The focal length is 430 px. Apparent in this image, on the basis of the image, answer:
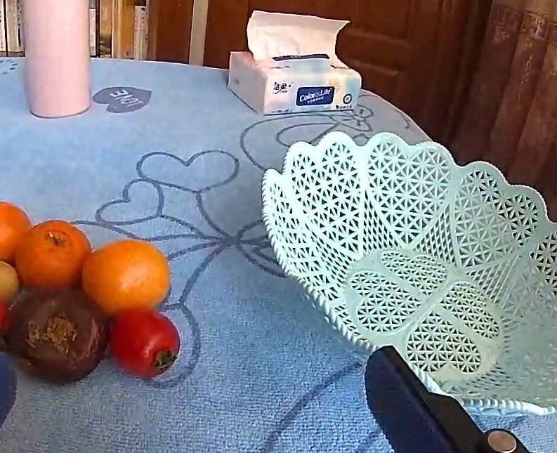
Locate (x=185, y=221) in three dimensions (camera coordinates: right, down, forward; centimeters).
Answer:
(-5.8, -0.3, 26.3)

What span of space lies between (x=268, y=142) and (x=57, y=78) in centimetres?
20.5

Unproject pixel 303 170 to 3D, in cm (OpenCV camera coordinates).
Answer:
(1.5, -3.3, 25.4)

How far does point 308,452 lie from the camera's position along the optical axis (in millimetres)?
157

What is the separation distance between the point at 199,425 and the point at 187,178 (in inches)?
7.52

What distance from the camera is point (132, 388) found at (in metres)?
0.163

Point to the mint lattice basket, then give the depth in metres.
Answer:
(543,263), 0.250 metres

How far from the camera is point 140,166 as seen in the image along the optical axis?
0.306 meters

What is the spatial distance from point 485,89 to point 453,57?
27.7 cm

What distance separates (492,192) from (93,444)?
28.9cm

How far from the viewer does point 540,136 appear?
73.6cm

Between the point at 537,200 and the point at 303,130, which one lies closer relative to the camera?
the point at 537,200

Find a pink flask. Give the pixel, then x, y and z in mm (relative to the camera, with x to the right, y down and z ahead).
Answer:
(56, 34), at (-190, -175, 321)

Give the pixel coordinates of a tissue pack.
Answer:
[293, 83]

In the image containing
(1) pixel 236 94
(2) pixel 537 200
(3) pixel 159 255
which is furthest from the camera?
(1) pixel 236 94

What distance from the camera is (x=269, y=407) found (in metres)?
0.171

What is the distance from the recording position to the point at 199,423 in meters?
0.156

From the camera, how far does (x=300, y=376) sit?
18.7 centimetres

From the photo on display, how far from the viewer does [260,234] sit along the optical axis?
269mm

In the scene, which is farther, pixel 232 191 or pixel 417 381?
pixel 232 191
